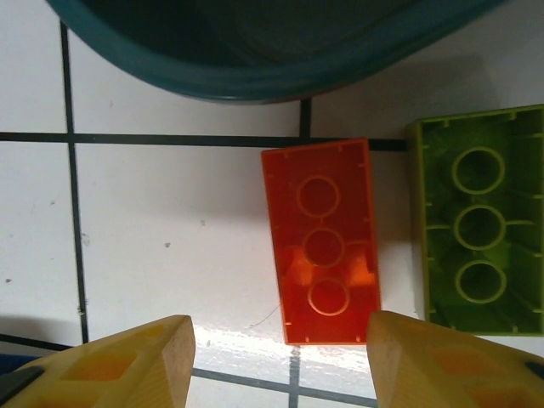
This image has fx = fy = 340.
Q1. In a mirror-image copy of the picture, is the green lego seen at [477, 163] farther right than the orange lego seen at [318, 184]?
(A) yes
(B) no
A1. B

Q2. When swapping the green lego seen at [477, 163] and the orange lego seen at [318, 184], which object travels toward the right of the frame: the orange lego seen at [318, 184] or the green lego seen at [477, 163]?
(A) the orange lego
(B) the green lego
A2. A

